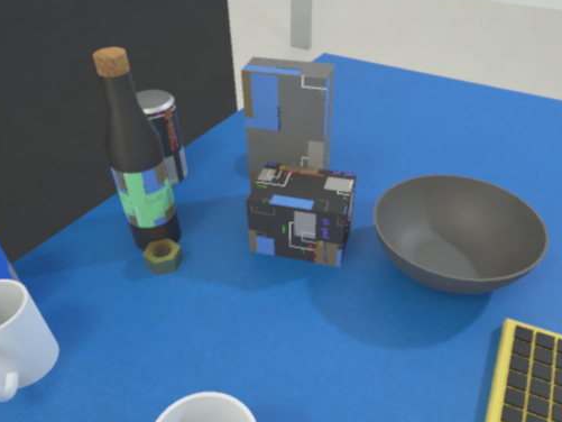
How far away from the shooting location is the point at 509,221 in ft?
1.825

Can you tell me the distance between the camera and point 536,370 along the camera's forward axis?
419mm

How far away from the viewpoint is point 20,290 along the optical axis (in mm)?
434

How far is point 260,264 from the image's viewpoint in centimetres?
56.1

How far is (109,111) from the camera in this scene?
49.0 centimetres

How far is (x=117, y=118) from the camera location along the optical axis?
48.8 cm

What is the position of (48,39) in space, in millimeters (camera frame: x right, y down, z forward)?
(-390, -285, 821)

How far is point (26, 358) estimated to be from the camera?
0.421 m

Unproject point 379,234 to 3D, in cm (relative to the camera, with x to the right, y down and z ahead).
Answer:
(10.5, 2.6, 50.5)

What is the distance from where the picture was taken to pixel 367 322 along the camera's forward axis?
488 millimetres

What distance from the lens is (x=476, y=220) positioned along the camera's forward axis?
0.583 m

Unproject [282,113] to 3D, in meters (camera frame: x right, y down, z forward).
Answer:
(0.001, -0.109, 0.551)
